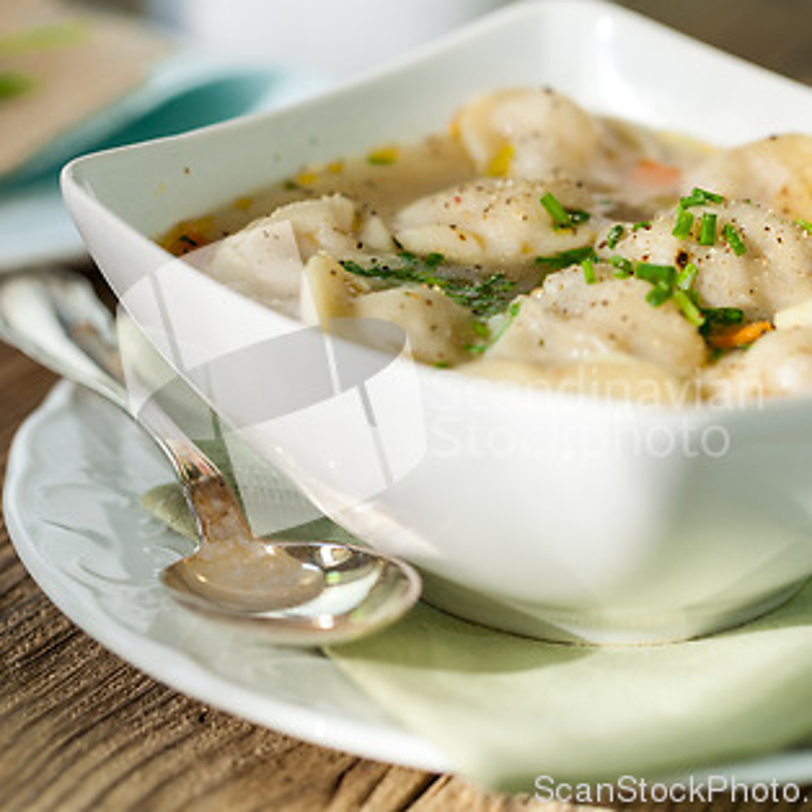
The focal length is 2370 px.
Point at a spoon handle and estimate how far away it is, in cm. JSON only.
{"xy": [99, 368], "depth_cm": 53.5}
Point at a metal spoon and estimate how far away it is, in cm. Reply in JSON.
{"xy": [223, 531], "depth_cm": 47.7}
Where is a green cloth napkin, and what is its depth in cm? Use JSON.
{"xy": [614, 683], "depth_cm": 43.3}
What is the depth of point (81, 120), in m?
0.680
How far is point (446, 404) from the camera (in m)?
0.411
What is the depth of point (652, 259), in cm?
47.3
